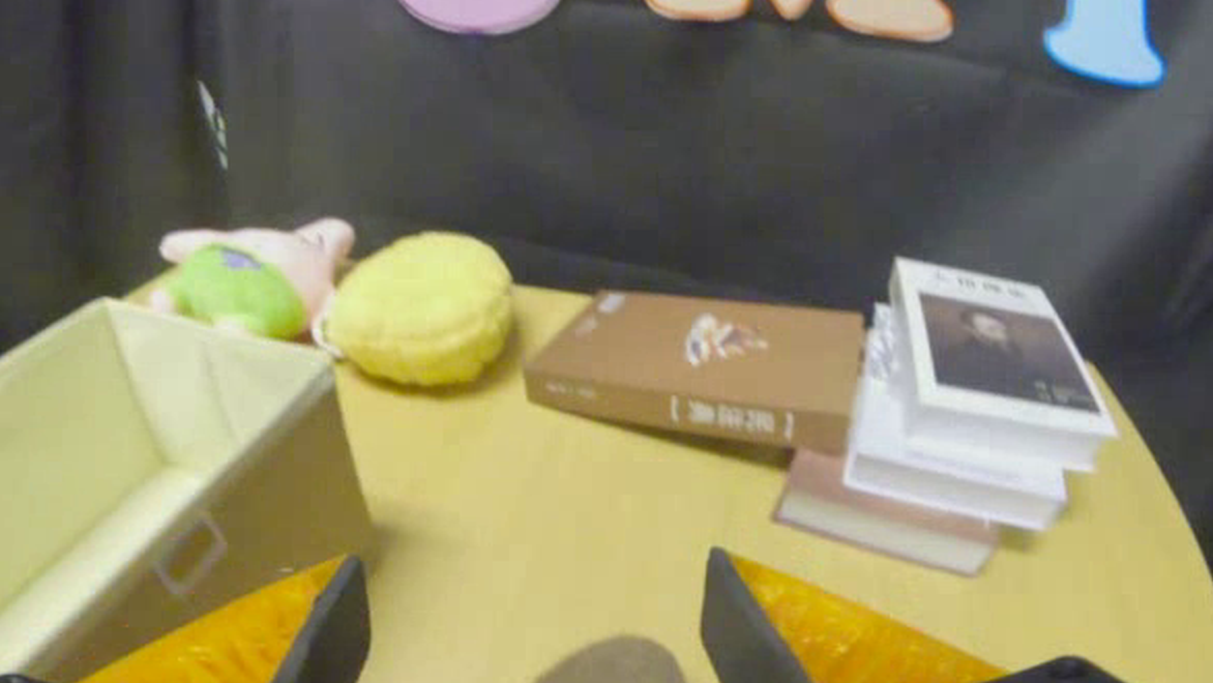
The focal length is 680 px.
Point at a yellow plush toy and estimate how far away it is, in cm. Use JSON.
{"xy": [419, 313], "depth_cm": 53.8}
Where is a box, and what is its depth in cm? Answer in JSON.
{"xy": [125, 479], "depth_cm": 42.3}
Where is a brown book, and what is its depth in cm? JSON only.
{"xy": [723, 369], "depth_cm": 51.0}
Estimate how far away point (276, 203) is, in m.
1.031
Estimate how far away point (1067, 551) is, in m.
0.361
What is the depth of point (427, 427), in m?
0.528
